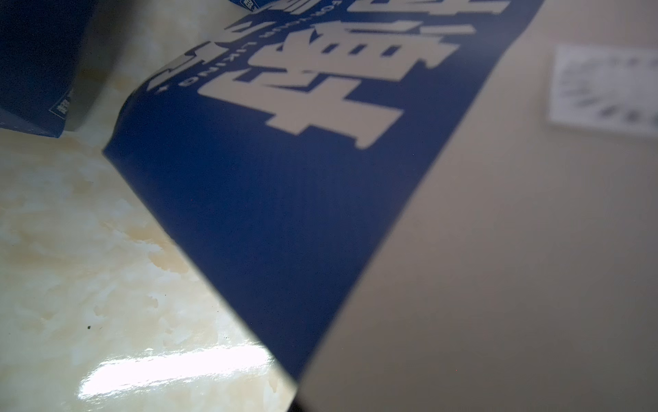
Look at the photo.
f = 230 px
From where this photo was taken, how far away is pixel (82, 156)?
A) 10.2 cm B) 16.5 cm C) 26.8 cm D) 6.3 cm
B
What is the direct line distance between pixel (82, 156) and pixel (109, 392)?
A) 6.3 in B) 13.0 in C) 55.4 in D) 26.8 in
A
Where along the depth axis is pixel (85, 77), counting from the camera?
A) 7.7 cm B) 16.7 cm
B
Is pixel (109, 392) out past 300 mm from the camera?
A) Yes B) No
B
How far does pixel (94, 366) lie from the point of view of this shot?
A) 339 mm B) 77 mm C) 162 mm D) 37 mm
C
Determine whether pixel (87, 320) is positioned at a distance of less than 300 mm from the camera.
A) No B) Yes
B
